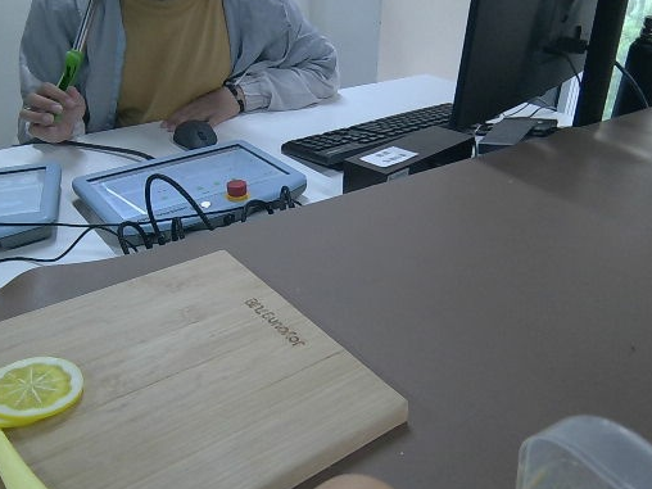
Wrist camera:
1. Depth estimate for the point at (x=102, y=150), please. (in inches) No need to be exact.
42 inches
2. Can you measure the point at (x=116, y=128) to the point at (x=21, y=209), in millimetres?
464 millimetres
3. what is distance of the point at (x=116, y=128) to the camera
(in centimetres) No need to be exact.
123 centimetres
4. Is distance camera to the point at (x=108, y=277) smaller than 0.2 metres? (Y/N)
N
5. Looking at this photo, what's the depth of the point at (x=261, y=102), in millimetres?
1296 millimetres
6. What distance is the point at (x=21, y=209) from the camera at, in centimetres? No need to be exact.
80 centimetres
